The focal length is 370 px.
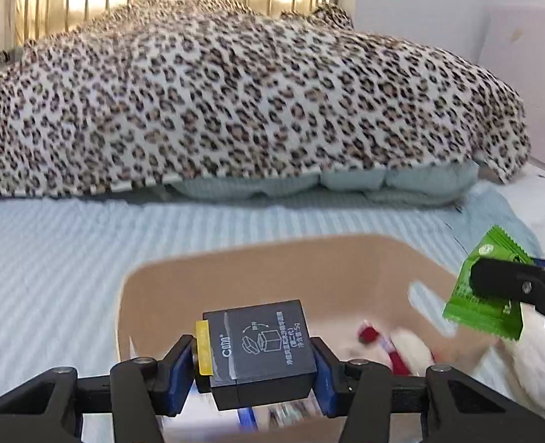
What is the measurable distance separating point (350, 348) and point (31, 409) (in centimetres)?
36.2

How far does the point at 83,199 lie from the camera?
67.6 centimetres

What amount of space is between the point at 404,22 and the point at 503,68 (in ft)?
1.339

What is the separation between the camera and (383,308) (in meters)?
0.415

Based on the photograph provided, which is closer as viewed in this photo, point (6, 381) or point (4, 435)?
point (4, 435)

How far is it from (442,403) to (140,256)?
1.665 feet

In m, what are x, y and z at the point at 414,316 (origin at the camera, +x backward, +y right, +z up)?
(-0.376, 0.155, -0.100)

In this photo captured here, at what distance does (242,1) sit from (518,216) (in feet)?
5.418

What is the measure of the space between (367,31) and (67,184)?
3.682 ft

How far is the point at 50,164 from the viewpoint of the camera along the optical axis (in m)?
0.639

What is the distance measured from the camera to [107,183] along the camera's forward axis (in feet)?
2.176

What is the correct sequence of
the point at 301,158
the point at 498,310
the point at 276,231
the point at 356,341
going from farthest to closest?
the point at 301,158, the point at 276,231, the point at 356,341, the point at 498,310

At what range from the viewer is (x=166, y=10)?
126.5 cm

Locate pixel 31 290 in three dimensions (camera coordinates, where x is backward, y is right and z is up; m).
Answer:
(-0.413, -0.318, -0.086)

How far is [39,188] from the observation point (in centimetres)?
65.3

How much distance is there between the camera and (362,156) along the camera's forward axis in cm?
69.5

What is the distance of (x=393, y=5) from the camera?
1.167 meters

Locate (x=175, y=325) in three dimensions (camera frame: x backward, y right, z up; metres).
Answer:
(-0.351, -0.096, -0.102)

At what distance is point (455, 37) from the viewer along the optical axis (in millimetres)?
1224

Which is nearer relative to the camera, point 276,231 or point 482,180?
point 276,231

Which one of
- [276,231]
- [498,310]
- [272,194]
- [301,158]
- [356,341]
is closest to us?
[498,310]

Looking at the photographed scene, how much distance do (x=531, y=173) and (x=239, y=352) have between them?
3.293 ft

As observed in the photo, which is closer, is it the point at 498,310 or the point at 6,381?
the point at 498,310
